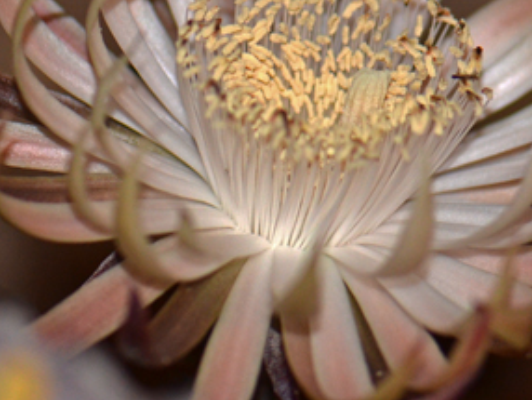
Query: Depth comparison between the narrow outer petal at x=235, y=354 and the cluster of stamen at x=326, y=60: which is farther?
Result: the cluster of stamen
Query: Camera-to-pixel x=402, y=315 range? Roughly is fine. Don't use digits.
Result: eleven centimetres
Query: please estimate depth for pixel x=408, y=346
Roughly is fine. Don't use digits.
Result: eleven centimetres
Query: Where along the depth axis is pixel x=190, y=276, counting from the camera? Roughly is fine. Don't use digits.
Result: eleven centimetres
